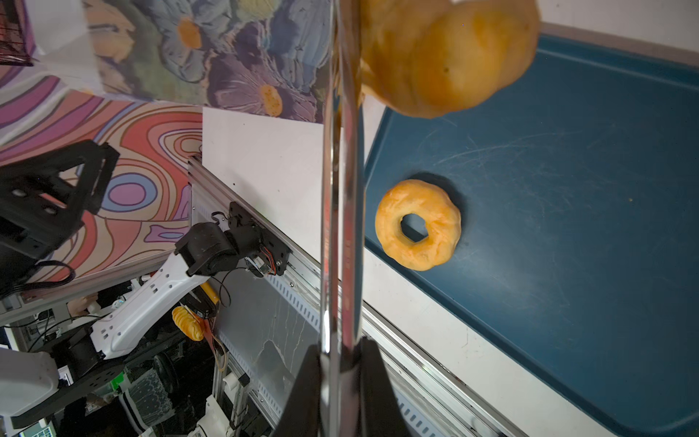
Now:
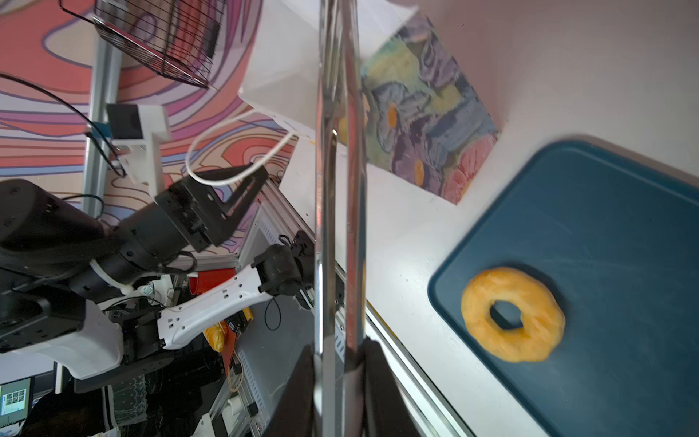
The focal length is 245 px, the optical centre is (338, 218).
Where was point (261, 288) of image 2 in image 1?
[189, 272]
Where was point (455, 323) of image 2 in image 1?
[378, 248]
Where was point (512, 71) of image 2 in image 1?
out of view
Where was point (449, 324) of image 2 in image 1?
[372, 252]
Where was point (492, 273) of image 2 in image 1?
[393, 190]
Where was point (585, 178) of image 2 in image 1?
hidden
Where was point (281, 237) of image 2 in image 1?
[214, 215]
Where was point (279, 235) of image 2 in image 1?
[212, 213]
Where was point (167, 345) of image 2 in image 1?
[108, 355]
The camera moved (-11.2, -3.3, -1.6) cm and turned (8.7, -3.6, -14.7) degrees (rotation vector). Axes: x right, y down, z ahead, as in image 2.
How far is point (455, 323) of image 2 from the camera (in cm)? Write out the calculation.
Same point in image 1: (378, 248)
Lens distortion: small, but non-square pixels can throw off triangulation
Depth ≈ 36.6 cm
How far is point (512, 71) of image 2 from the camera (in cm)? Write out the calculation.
Same point in image 1: out of view, so can't triangulate
Depth ≈ 33.5 cm
